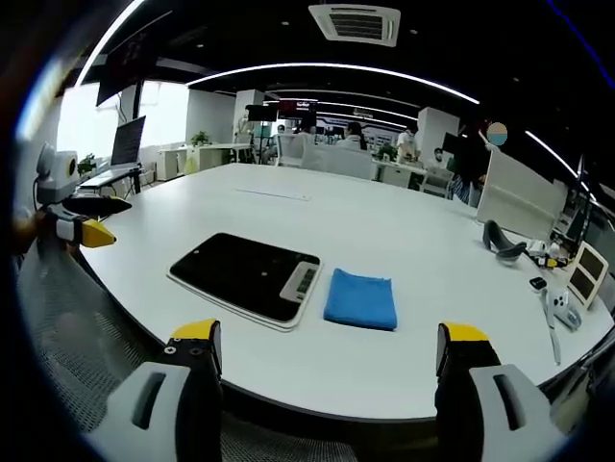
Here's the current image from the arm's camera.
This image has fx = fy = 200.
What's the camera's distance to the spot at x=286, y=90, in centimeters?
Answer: The depth is 516.0 cm.
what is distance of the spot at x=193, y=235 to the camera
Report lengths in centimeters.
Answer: Maybe 38.0 cm.
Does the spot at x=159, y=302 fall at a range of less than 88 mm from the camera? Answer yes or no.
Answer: no
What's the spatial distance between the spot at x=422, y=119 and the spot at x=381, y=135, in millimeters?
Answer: Best guess: 1385 mm.
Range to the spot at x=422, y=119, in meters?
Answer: It's about 4.638 m away.
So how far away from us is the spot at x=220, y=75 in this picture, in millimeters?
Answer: Somewhere near 3448 mm.
